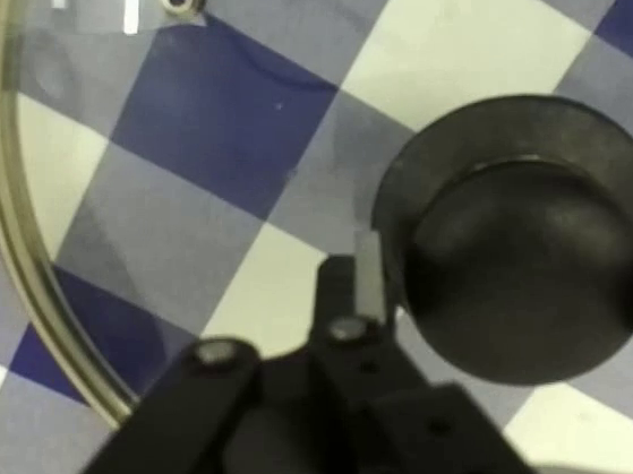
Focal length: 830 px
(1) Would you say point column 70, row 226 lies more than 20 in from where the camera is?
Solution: No
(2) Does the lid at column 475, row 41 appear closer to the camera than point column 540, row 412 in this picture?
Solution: Yes
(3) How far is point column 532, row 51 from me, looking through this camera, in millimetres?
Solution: Around 185 mm
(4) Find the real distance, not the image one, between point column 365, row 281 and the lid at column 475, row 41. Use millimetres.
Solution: Around 73 mm
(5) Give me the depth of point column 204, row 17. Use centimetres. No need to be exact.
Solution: Around 19 cm
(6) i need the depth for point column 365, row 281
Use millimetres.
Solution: Around 144 mm
